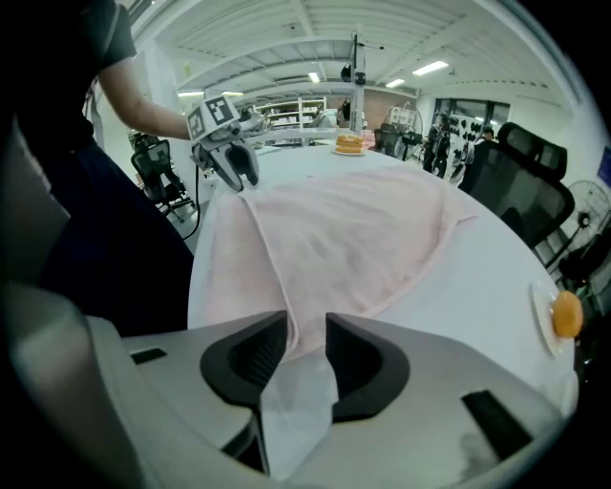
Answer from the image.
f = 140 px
1. Estimate how far from the lens the surface at column 318, row 196 is.
approximately 26.6 cm
2. depth from camera for the surface at column 242, row 229
approximately 21.4 cm
3. Taking depth into account, what's the distance between the surface at column 304, row 223 and the surface at column 403, row 250?
approximately 14.0 cm
4. From the camera's viewpoint, is the surface at column 304, row 223 closer in than the surface at column 247, row 125? (yes/no)
yes
5. depth from camera for the surface at column 242, row 183
approximately 27.9 cm
6. From this vantage point, how far off is the surface at column 403, row 308?
approximately 11.5 cm
7. What's the z-distance of the surface at column 403, row 250 from the camera?
approximately 16.2 cm
